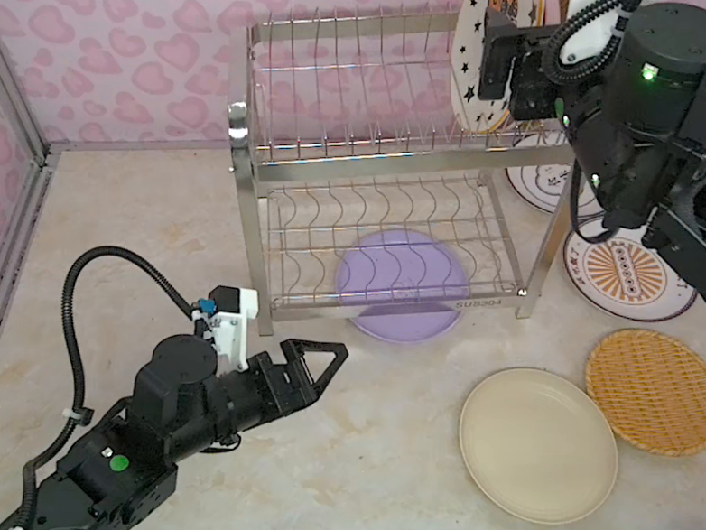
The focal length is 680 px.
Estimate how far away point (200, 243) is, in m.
1.091
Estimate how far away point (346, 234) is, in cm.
105.2
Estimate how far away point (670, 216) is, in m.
0.385
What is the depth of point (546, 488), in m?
0.837
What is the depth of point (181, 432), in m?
0.614
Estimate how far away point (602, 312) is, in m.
0.986
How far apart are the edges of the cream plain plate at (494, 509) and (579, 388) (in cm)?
20.0
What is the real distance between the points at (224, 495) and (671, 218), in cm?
66.6
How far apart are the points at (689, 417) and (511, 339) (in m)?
0.243
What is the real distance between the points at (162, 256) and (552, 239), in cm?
59.1
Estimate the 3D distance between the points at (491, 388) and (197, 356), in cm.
47.7
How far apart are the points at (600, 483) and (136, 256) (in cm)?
62.6
